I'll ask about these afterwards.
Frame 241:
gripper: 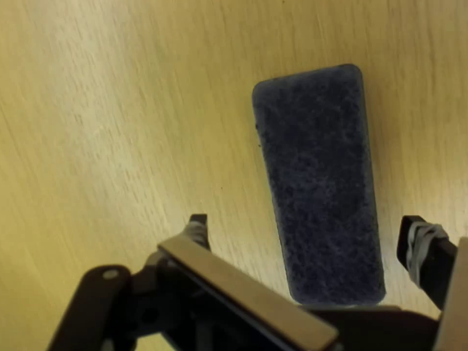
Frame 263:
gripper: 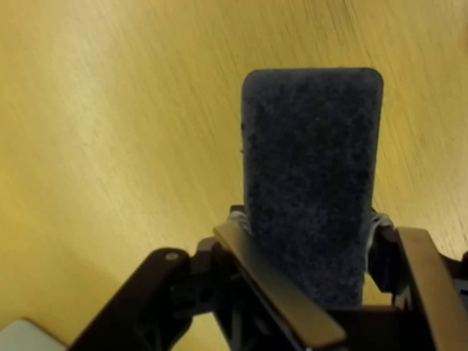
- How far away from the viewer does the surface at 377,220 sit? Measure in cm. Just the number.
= 15.3
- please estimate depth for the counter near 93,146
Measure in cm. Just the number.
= 33.2
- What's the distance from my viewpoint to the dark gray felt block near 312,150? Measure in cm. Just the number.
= 14.0
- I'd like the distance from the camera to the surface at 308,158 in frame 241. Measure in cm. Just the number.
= 17.0
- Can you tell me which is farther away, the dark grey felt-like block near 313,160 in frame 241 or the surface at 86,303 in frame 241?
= dark grey felt-like block near 313,160 in frame 241
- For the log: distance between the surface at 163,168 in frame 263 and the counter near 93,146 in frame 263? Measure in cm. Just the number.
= 6.9
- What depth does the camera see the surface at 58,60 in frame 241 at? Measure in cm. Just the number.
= 21.7
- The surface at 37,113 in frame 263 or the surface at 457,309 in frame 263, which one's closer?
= surface at 457,309 in frame 263
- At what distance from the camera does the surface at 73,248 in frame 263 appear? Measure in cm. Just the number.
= 37.0
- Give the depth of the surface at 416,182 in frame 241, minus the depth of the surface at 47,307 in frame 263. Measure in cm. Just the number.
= -20.8
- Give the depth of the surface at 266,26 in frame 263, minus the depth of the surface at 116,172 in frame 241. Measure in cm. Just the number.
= 4.2
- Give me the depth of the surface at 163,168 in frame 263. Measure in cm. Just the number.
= 32.4
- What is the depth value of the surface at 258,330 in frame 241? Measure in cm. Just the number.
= 7.7
